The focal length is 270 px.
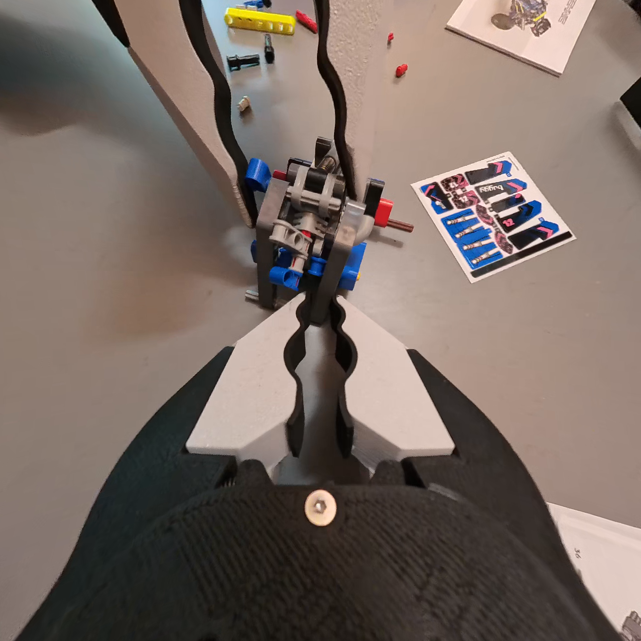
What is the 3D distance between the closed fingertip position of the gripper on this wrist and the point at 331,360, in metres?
0.037

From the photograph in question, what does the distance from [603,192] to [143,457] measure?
0.302m

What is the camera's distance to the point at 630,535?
13.1 cm

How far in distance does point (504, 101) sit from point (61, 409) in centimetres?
35.7

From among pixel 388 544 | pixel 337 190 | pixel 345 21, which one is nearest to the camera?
pixel 388 544

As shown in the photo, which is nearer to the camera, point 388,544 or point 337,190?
point 388,544

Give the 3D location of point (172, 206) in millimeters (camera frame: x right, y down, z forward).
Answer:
(-93, -71, 169)

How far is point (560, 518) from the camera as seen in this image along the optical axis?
0.131m

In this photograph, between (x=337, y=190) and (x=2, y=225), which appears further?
(x=2, y=225)

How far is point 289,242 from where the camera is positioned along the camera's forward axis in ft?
0.367

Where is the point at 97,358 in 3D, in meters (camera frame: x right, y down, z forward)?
(-0.116, 0.020, 0.140)

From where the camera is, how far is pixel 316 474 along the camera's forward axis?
13.2 cm

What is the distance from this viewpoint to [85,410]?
5.24 inches

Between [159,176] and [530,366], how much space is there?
255 millimetres

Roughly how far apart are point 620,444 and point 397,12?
1.180 ft

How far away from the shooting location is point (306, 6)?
0.753 ft

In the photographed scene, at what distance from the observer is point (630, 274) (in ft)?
0.573

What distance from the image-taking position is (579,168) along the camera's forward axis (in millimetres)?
197

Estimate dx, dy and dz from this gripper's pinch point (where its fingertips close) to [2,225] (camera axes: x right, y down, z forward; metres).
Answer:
(-0.186, -0.041, 0.005)

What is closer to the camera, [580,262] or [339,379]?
[339,379]

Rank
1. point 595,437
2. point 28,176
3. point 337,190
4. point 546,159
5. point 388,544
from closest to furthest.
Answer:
1. point 388,544
2. point 337,190
3. point 595,437
4. point 28,176
5. point 546,159

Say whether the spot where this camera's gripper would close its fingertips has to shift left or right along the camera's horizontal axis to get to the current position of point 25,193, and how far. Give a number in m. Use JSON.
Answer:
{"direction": "left", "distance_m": 0.180}

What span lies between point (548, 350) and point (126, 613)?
0.660 feet

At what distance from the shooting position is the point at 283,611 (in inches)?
1.52

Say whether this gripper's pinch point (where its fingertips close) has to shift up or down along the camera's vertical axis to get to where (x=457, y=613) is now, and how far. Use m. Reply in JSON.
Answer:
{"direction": "down", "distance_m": 0.056}

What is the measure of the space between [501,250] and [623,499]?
146 millimetres

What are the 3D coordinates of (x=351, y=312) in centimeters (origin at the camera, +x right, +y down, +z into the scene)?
(1.3, -0.3, 11.4)
